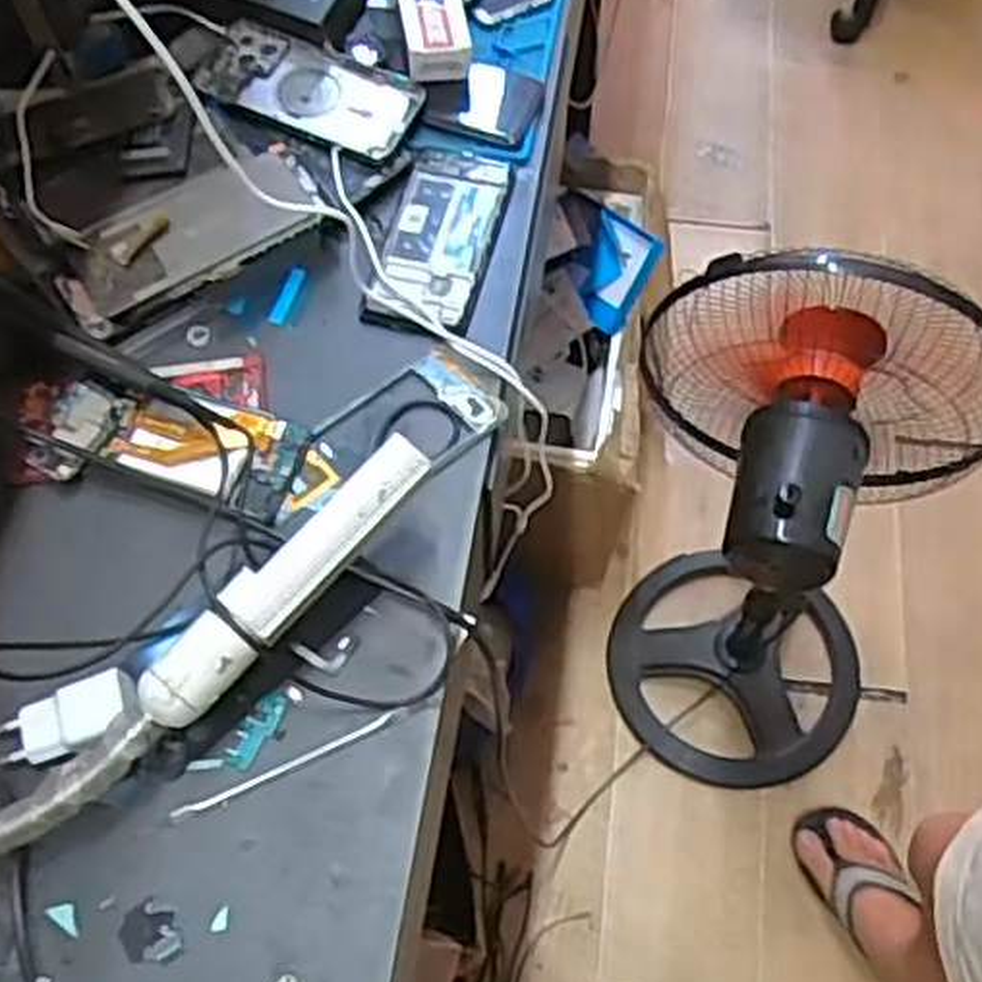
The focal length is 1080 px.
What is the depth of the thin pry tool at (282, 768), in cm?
59.4
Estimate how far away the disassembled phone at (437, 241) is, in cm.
75.5
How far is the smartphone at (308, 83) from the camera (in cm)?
80.3
